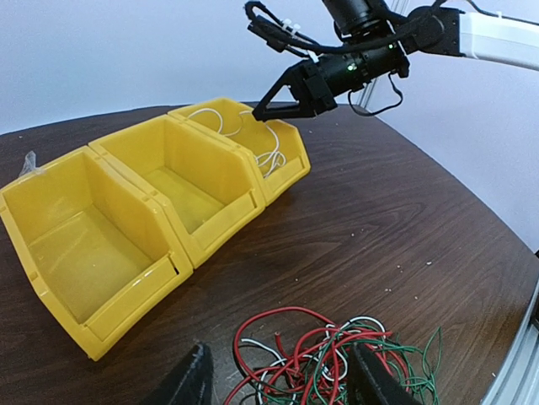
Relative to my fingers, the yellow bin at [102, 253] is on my left.
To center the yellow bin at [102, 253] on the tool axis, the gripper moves 18.4 centimeters to the left and 5.9 centimeters down.
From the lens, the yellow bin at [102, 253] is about 25.5 centimeters away.
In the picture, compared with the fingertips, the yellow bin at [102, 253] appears higher.
